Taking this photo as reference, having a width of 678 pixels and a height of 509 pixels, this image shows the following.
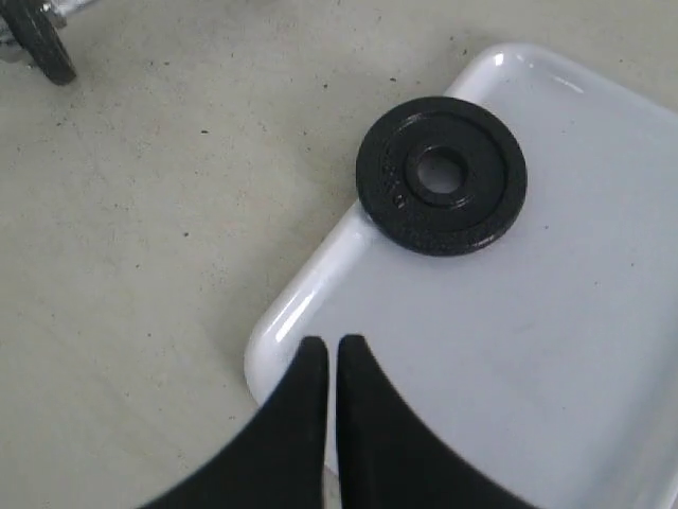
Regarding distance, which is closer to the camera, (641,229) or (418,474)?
(418,474)

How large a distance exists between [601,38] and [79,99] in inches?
13.16

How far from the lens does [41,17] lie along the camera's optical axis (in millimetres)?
271

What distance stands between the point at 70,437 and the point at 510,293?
23.7 centimetres

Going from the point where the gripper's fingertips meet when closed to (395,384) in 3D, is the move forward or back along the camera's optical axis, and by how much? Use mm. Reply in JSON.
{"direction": "forward", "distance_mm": 141}

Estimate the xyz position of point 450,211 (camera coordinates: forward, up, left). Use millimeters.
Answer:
(275, 11, -60)

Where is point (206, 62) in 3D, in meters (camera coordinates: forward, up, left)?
(0.348, 0.113, 0.087)

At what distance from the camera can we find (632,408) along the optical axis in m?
0.248

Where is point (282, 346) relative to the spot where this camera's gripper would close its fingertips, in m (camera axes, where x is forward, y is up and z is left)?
(0.151, -0.027, 0.028)

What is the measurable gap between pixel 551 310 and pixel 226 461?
23.4cm

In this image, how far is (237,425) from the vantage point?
262mm

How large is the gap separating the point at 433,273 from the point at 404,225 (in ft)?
0.105

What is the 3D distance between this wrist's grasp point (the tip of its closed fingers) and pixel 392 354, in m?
0.152

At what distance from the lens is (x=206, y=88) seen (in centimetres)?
34.0

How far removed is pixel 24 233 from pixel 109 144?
0.072m

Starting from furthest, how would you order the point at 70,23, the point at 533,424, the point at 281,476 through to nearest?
the point at 70,23 → the point at 533,424 → the point at 281,476

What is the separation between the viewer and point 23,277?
11.91 inches

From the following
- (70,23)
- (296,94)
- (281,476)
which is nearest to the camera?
(281,476)

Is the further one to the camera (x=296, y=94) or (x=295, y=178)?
(x=296, y=94)

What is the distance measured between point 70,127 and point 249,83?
11.8cm

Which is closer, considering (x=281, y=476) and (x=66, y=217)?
(x=281, y=476)

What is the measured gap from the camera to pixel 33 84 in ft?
1.159

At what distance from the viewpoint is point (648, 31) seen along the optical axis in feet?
1.069

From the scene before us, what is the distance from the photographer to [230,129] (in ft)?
1.071

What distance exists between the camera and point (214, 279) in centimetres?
29.2

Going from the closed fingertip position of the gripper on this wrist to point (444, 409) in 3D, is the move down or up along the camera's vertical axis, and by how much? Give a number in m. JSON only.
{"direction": "down", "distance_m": 0.054}

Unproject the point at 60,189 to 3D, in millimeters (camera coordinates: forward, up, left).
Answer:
(322, 27, 169)
